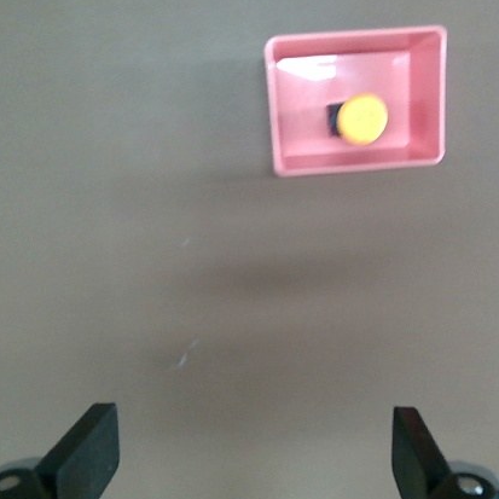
Operator: Is nudging the yellow button located at (361, 125) to the right in the camera frame the way to close the gap between it and the gripper?
Robot: no
Operator: Were the yellow button located at (361, 125) exchanged with an item placed at the very middle of the picture, in which direction, right or left, would the yellow button located at (361, 125) be carried?
Robot: left
